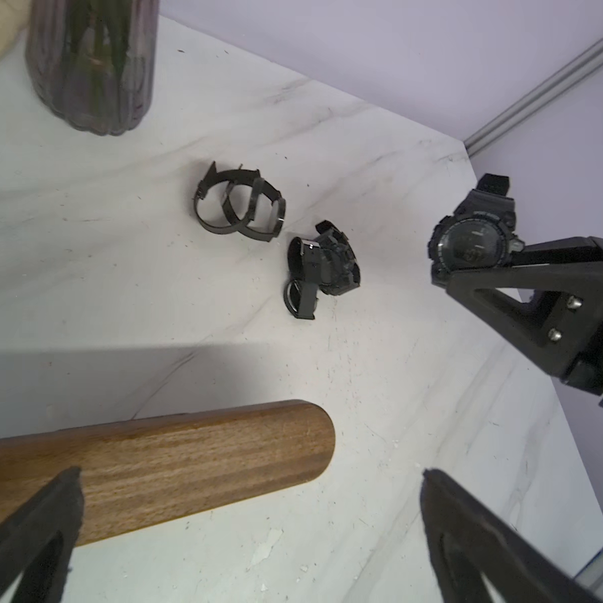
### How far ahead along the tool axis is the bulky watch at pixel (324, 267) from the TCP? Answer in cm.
28.5 centimeters

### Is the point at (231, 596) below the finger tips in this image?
yes

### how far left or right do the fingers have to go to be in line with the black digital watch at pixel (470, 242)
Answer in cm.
right: 14.3 centimeters

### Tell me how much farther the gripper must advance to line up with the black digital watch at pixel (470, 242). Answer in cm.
15.4 centimeters

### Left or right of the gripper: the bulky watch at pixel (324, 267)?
right

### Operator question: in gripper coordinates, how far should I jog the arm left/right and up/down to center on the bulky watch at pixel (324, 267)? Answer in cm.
right: 7.7 centimeters, down: 5.3 centimeters

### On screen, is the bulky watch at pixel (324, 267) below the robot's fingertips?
no

